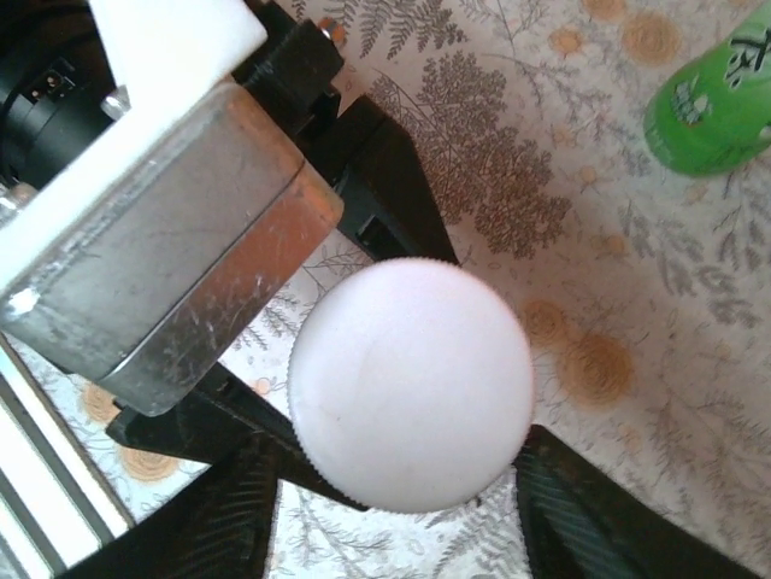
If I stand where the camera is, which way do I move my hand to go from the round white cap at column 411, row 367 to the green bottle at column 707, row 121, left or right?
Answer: right
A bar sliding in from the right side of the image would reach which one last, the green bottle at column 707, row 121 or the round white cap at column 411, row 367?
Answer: the round white cap
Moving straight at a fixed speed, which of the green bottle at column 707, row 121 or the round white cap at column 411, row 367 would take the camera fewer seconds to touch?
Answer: the round white cap
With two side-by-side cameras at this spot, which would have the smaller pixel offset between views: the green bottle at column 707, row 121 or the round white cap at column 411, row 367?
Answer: the green bottle
